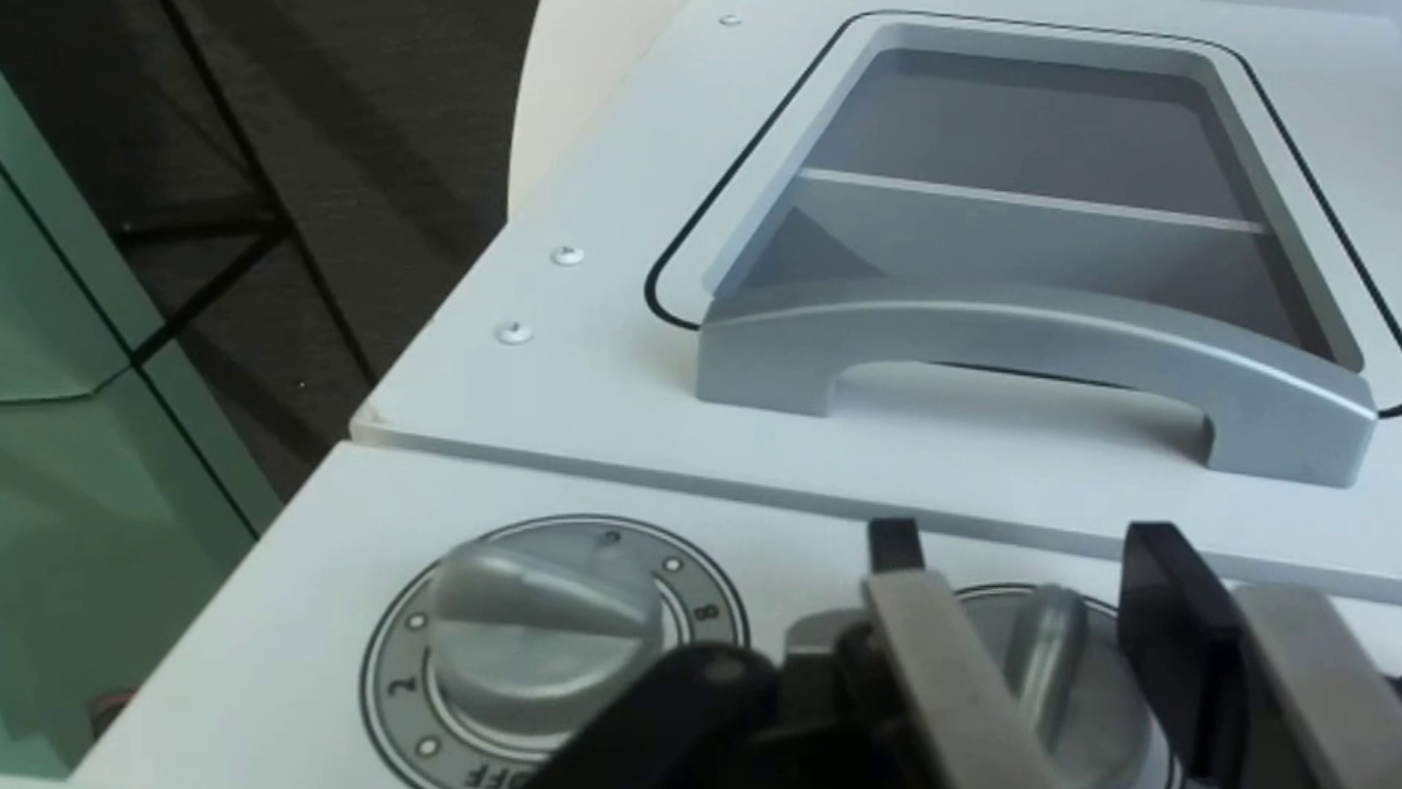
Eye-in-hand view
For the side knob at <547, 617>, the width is 3.3 cm.
